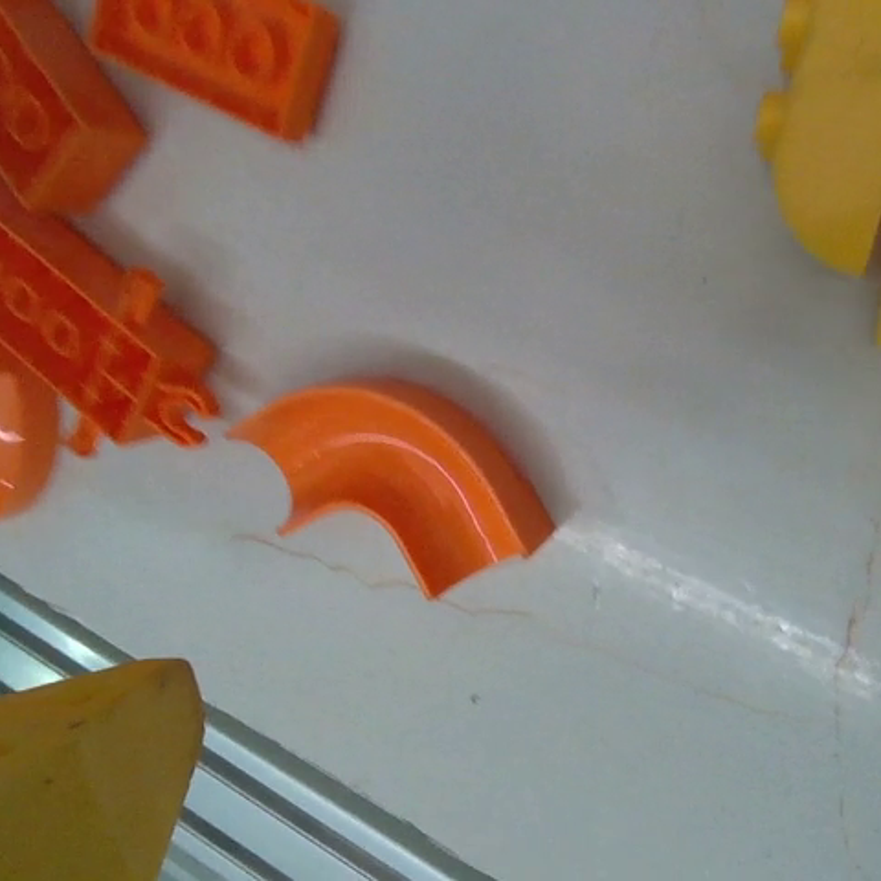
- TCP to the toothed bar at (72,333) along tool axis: 4.5 in
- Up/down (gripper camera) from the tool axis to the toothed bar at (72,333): up
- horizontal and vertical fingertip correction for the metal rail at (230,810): left: 4.2 in, then down: 6.0 in
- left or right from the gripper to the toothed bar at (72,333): left
